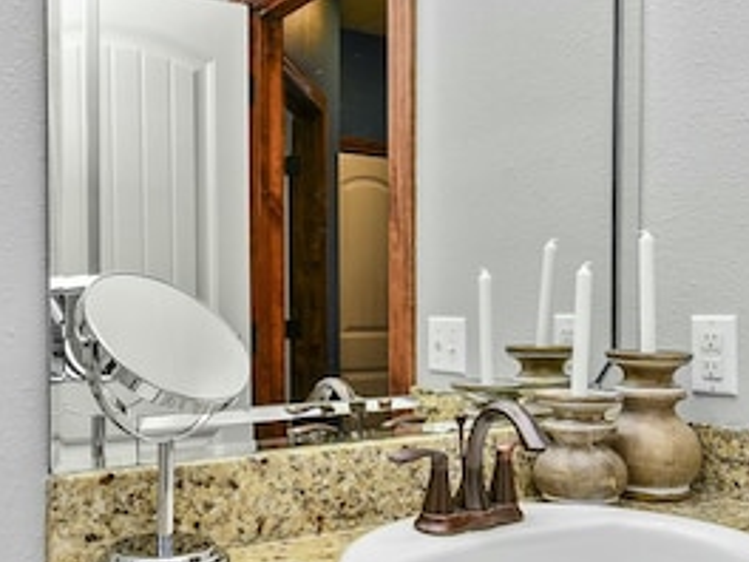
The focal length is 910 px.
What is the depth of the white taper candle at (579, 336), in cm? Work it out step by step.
Endpoints: (585, 262), (578, 393)
Actual size ≈ 18.2 cm
Size in the image = √((585 − 578)² + (393 − 262)²) = 131 px
Distance = focal length × actual size ÷ size in the image = 910 × 18.2 ÷ 131 = 126.4 cm
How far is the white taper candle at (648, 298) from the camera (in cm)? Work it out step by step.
Endpoints: (646, 229), (648, 353)
Actual size ≈ 17.2 cm
Size in the image = √((648 − 646)² + (353 − 229)²) = 124 px
Distance = focal length × actual size ÷ size in the image = 910 × 17.2 ÷ 124 = 126.2 cm
